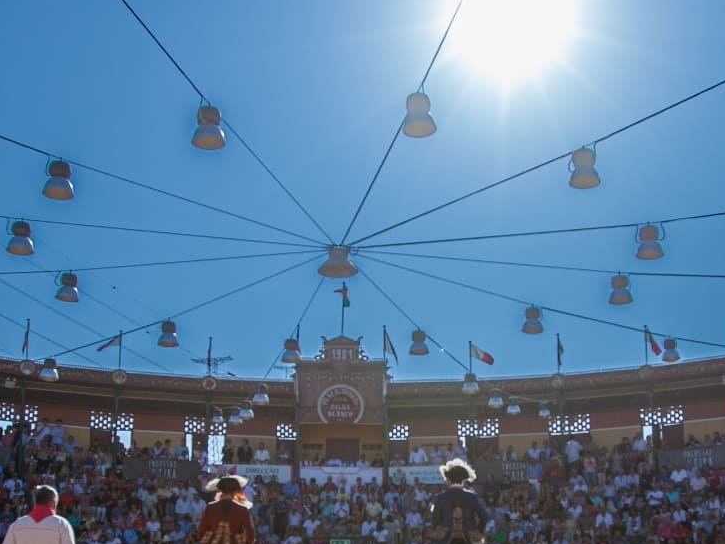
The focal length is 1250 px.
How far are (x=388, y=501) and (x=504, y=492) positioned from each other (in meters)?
3.10

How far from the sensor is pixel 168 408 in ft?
117

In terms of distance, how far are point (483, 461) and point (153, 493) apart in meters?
8.98

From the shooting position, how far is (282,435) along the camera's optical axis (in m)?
36.1

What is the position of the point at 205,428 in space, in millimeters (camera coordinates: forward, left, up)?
(35895, 4437, -4480)

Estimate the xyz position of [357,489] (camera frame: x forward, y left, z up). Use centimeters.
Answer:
(3280, 9, -572)

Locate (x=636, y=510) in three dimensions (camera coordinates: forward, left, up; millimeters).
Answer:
(30212, -6724, -5831)

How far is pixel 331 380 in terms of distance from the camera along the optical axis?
3473 cm

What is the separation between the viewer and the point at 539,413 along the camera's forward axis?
3585 cm

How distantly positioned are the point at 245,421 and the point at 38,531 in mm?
25631

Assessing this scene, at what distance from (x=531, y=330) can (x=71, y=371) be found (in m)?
13.3

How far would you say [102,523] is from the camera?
29825 mm

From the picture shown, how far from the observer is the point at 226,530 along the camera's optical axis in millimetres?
9927

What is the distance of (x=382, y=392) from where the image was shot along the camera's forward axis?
3473 cm

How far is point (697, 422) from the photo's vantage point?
111ft

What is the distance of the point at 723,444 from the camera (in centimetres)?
3191
